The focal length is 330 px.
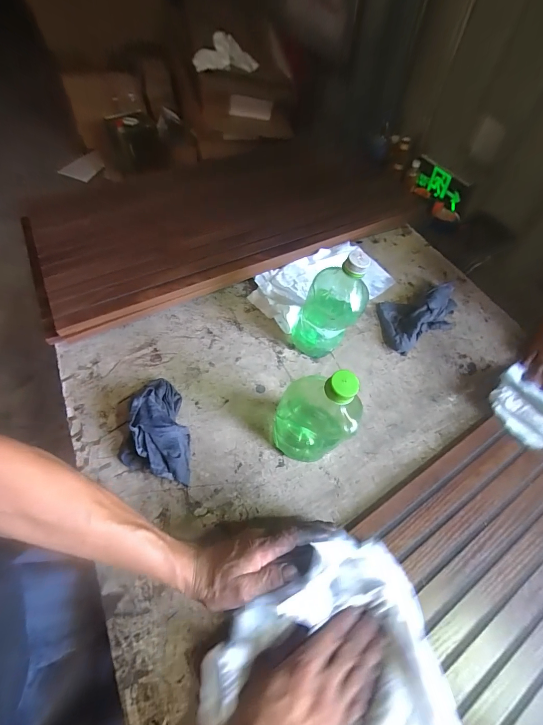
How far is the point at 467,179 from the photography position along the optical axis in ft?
3.982

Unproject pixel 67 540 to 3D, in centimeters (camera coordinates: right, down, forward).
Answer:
(-19.4, 17.0, 31.1)

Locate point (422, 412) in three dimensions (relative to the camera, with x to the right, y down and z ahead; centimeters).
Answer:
(23.6, 7.9, 51.2)

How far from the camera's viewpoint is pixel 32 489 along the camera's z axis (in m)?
0.287

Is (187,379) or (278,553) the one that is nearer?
(278,553)

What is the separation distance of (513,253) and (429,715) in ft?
4.365

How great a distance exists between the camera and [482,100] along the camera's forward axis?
1.035m

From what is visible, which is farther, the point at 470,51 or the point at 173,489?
the point at 470,51

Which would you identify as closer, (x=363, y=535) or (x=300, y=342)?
(x=363, y=535)

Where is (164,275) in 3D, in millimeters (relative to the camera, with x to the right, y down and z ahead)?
(-190, -155, 581)

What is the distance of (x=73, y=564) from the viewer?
0.419 m

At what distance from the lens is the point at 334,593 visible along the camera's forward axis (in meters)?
0.361

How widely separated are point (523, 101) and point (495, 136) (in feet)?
0.391

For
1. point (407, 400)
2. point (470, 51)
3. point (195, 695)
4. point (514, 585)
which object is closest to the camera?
point (195, 695)

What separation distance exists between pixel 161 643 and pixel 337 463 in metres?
0.291

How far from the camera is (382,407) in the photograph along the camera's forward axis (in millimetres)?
517

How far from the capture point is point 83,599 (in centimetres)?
42.4

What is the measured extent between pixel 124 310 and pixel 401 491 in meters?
0.498

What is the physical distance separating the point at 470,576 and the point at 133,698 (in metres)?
0.394

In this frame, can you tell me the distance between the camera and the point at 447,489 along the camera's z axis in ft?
1.444

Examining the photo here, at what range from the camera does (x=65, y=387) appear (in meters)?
0.524

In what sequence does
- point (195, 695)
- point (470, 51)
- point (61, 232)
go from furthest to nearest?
1. point (470, 51)
2. point (61, 232)
3. point (195, 695)

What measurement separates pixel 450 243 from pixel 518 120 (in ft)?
1.433
